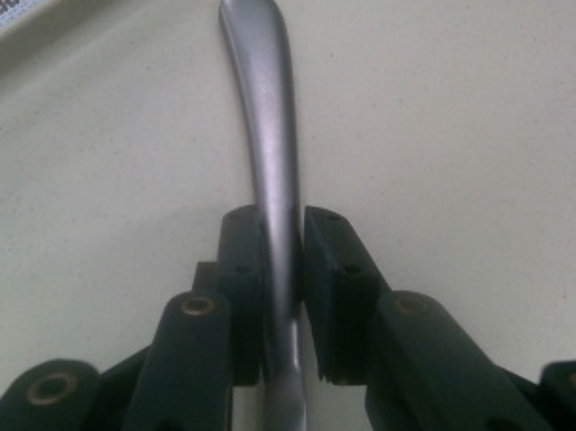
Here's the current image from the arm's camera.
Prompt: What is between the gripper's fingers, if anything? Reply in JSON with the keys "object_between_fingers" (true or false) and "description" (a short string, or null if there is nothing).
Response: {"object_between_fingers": true, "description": "long, smooth metal utensil handle"}

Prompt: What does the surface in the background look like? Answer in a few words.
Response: Plain, off-white and lightly speckled

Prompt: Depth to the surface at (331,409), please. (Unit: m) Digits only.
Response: 0.106

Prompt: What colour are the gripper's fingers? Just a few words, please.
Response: Black or very dark grey

